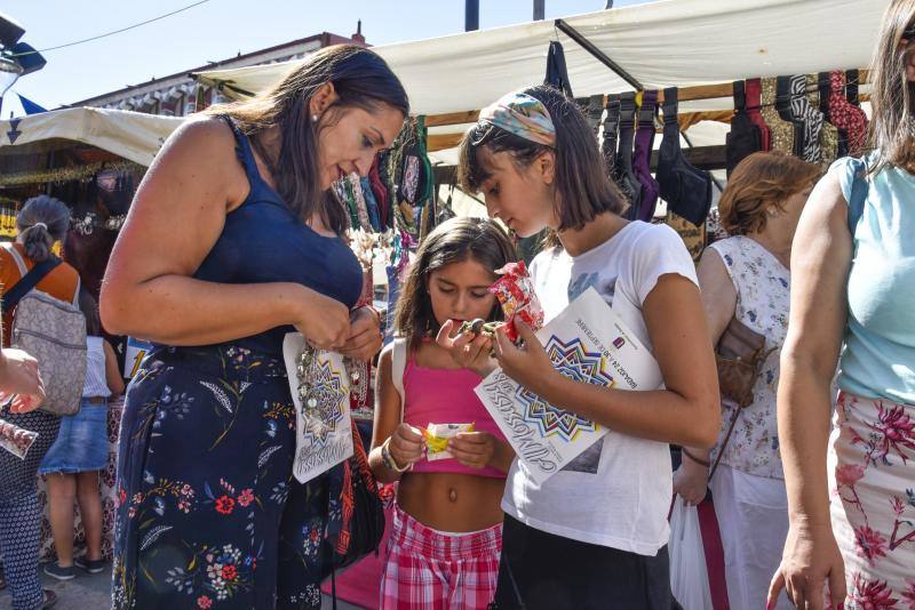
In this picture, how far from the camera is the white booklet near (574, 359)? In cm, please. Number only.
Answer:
139.7
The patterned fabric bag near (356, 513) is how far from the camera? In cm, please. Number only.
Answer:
151.4
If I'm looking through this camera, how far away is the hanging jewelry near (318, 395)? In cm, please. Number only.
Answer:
134.2
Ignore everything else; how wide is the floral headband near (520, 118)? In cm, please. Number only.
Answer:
7.0
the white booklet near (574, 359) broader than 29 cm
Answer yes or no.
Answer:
No
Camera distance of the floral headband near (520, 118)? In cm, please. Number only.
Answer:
146.3
